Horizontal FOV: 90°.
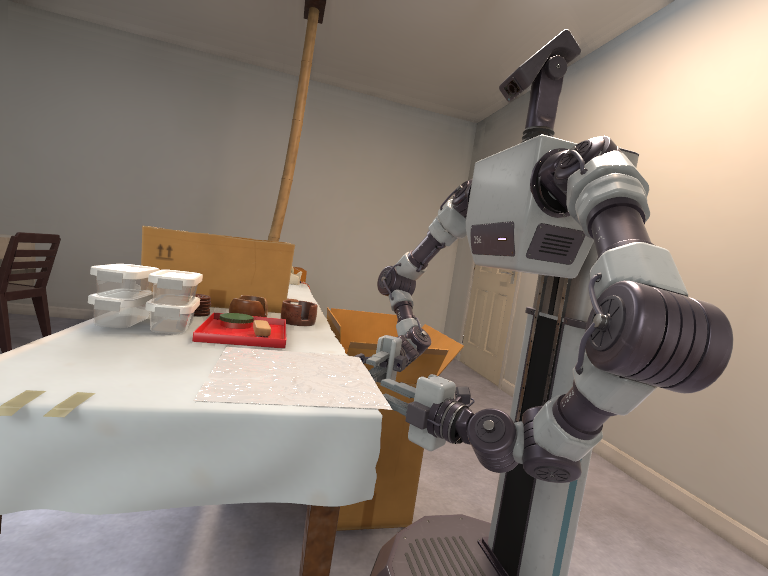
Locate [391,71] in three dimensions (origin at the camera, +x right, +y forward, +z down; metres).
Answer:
(0.069, 3.512, -1.996)

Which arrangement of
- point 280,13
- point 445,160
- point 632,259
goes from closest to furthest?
point 632,259, point 280,13, point 445,160

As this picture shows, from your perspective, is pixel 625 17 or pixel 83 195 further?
pixel 83 195

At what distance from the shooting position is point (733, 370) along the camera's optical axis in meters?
1.704

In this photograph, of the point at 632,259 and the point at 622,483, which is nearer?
the point at 632,259

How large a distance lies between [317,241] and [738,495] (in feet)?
11.927

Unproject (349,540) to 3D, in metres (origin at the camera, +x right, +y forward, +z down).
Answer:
(-0.121, 1.332, 0.883)

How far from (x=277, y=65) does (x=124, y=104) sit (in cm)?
146.2

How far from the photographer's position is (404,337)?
103.2cm

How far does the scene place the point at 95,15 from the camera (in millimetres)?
3286

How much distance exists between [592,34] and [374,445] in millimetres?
3159

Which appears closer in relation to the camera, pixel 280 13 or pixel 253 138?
pixel 280 13

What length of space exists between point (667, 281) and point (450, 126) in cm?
441.1

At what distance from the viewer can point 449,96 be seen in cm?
385.1

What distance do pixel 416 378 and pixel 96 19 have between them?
13.975ft

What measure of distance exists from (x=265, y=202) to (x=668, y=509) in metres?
3.880

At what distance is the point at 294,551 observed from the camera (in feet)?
4.099

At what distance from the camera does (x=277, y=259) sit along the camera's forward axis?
128.6cm

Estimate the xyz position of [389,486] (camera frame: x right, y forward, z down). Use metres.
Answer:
(0.020, 1.402, 0.731)

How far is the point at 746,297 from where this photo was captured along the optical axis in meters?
1.690

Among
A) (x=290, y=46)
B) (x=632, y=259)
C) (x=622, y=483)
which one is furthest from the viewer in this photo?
(x=290, y=46)

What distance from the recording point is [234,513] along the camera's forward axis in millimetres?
1381

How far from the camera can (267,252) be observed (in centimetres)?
127.1
